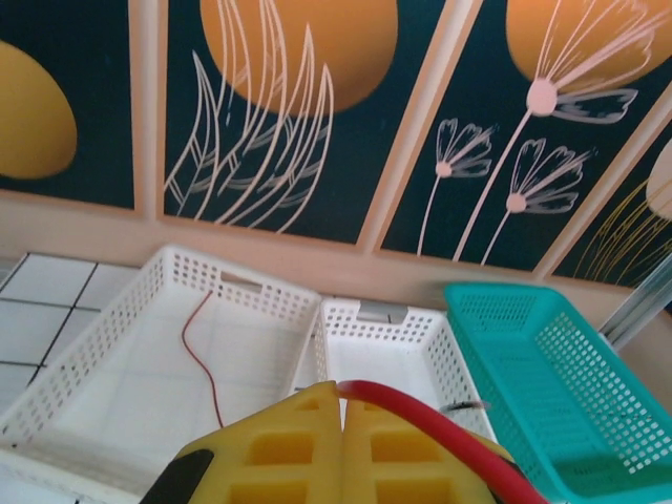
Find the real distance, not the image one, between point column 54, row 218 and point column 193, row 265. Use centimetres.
21.6 cm.
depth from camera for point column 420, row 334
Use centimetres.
68.1 cm.
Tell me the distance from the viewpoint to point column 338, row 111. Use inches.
21.8 in.
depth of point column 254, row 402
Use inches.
21.6 in.
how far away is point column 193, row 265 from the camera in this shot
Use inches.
25.0 in.
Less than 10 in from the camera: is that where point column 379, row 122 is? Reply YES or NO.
NO.
